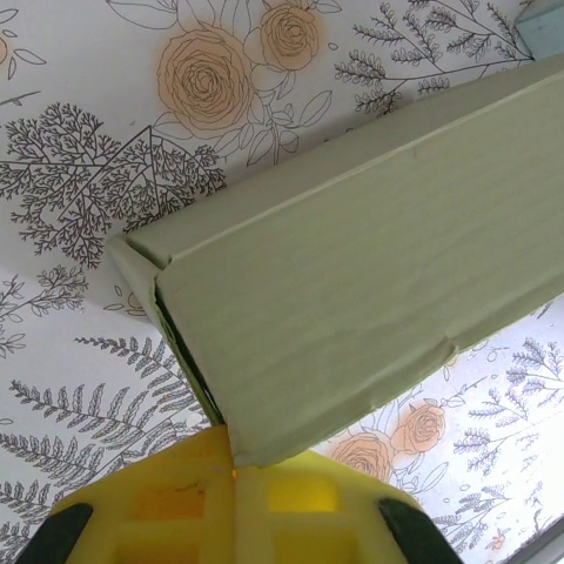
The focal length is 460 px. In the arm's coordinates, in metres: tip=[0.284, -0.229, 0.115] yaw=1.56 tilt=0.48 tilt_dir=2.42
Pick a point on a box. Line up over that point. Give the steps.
Box: at (376, 260)
Spot straight below the gripper: (155, 346)
Offset right in the picture ≈ 0.031 m
Offset up in the picture ≈ 0.038 m
Picture right, in the arm's axes = (cos(yaw), sin(yaw)) = (cos(1.56), sin(1.56)) = (0.011, 1.000)
Picture up, in the arm's axes = (-sin(yaw), cos(yaw)) = (-1.000, 0.011)
Move = offset right * picture right + offset up * picture up = 0.031 * (0.011, 1.000) + 0.038 * (-1.000, 0.011) = (-0.038, 0.031) m
New position = tip + move = (0.284, -0.229) + (-0.038, 0.031) = (0.246, -0.198) m
Length of the move = sqrt((-0.038)^2 + 0.031^2) = 0.049 m
Lined up before the move (within 0.02 m)? 0.049 >= 0.02, so no
